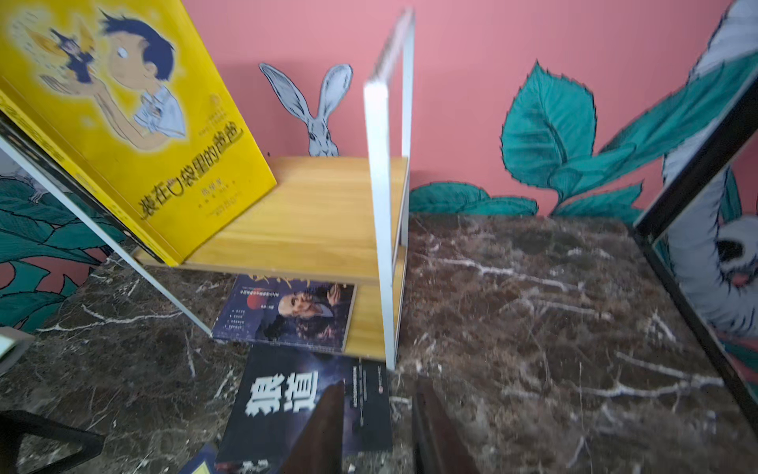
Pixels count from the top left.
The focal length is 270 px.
to bring the yellow book seen at x=114, y=91 to the navy blue book seen at x=282, y=311, closer to camera or farther from camera?
farther

Straight-line from the fingertips, is the black-covered book seen at x=288, y=376 further than 5.6 in away?
Yes

In this photo, which way must the yellow book seen at x=114, y=91 travel vertically to reach the black-covered book seen at x=288, y=376: up or down?
down

If the gripper wants to steer clear of the yellow book seen at x=114, y=91, which way should it move laterally?
right

Looking at the picture, is the navy blue book seen at x=282, y=311 to the right or to the left of the fingertips?
left

The yellow book seen at x=114, y=91 won't move. To reach it, does the navy blue book seen at x=282, y=311 go up or down in the image?
up

